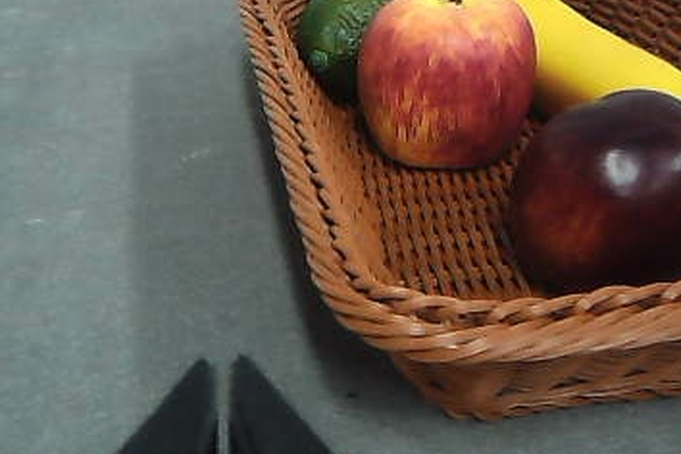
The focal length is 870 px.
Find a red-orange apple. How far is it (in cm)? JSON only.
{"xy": [447, 52], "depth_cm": 32.2}
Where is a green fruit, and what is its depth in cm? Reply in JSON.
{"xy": [335, 18], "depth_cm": 38.8}
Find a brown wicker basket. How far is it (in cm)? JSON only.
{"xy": [412, 268], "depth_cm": 30.9}
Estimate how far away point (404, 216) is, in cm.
33.6
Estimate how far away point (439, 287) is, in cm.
30.0
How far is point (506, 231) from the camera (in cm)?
32.3
